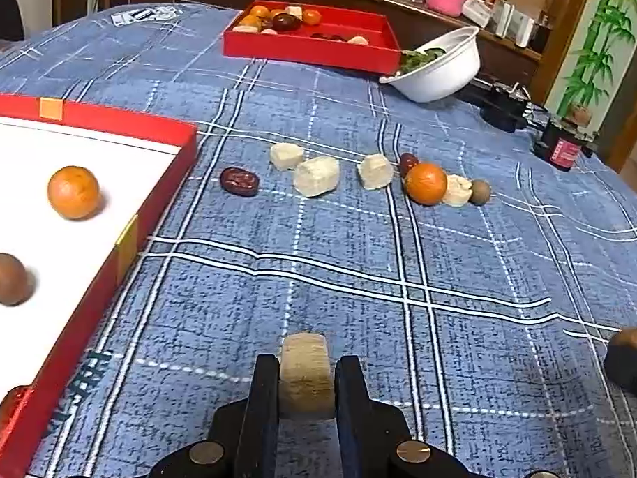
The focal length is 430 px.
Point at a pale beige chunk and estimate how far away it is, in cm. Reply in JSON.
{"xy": [306, 369], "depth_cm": 11.4}
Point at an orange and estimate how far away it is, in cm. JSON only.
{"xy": [426, 182], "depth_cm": 31.9}
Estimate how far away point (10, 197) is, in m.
0.238
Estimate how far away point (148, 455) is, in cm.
15.4
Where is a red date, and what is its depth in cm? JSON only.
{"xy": [240, 181], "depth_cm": 28.6}
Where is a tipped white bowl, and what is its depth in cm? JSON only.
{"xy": [439, 72], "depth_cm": 44.6}
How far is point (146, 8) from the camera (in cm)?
62.1
